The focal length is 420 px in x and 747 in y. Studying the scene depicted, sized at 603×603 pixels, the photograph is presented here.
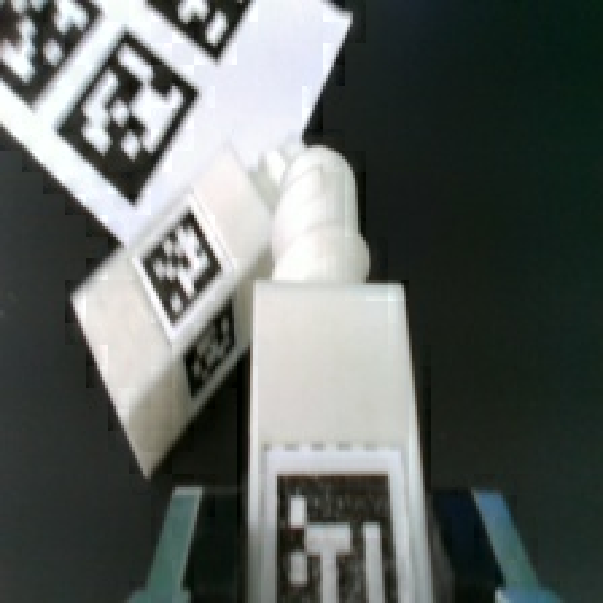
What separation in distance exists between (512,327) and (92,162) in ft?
0.614

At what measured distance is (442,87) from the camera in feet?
0.735

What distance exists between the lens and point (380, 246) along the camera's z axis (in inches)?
7.42

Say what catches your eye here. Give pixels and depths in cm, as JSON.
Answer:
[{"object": "thin white marker board", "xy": [149, 82], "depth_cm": 20.7}]

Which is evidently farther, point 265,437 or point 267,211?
point 267,211

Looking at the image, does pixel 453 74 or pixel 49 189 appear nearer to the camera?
pixel 49 189

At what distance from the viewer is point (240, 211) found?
0.491ft

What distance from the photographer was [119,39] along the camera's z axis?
8.45 inches

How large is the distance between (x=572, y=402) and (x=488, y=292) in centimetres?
4.0

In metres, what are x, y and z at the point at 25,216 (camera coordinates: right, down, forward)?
(-0.117, -0.019, 0.179)

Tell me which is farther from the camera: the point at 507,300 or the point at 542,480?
the point at 507,300

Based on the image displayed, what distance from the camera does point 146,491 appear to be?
0.488 feet

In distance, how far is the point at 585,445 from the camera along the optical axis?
0.548 ft

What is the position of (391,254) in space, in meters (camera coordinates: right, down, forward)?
(0.038, -0.011, 0.187)

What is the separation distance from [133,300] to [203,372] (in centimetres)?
2.8

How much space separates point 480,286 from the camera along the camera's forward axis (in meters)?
0.186

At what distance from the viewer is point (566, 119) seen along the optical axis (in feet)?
0.734

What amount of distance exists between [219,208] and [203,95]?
72mm
